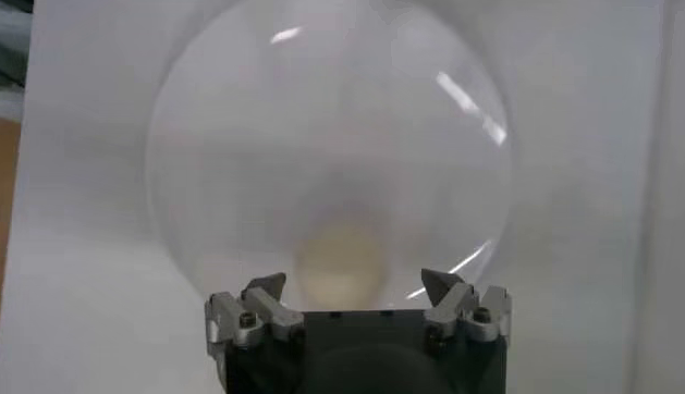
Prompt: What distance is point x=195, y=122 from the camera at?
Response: 12.1 in

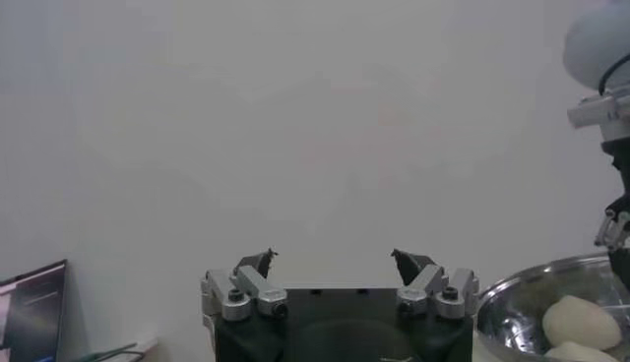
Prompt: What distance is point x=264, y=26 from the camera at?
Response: 28.8 in

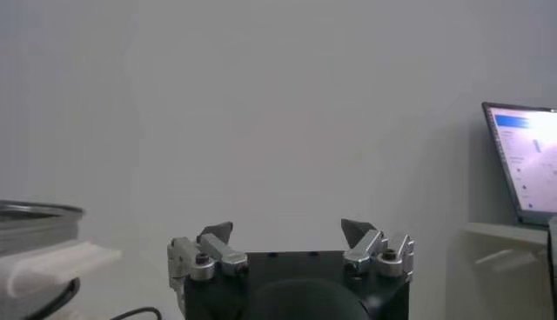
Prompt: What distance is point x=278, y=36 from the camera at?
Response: 23.5 in

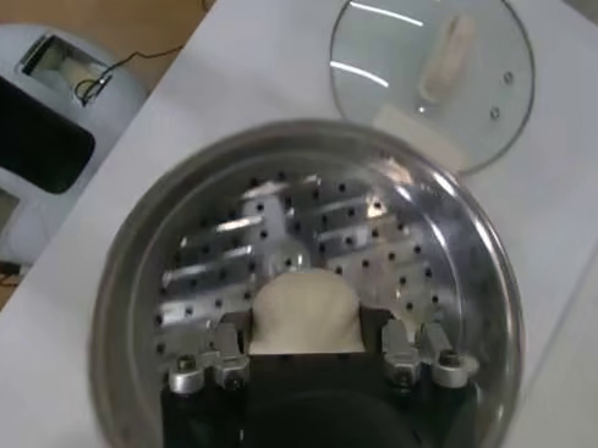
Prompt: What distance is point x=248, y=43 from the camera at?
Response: 20.0 in

